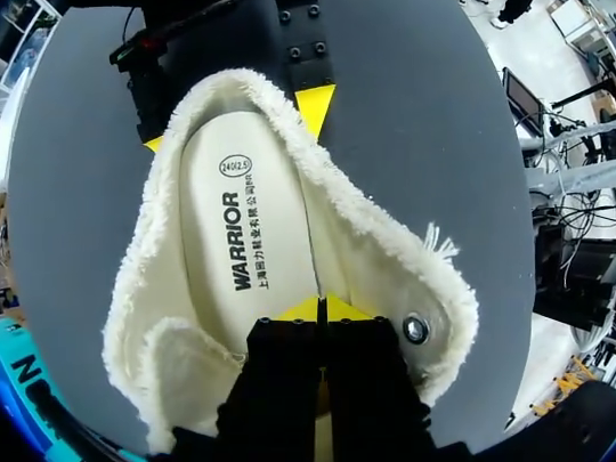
Q: Work out how far point (237,107) is from the camera's viewpoint. (Unit: centimetres)
A: About 10.6 cm
Q: For this photo, is point (218,73) or point (265,58) closer to the camera?
A: Point (218,73)
Q: how far apart point (300,256) and point (265,58)
(Unit: centimetres)
A: About 13.8 cm
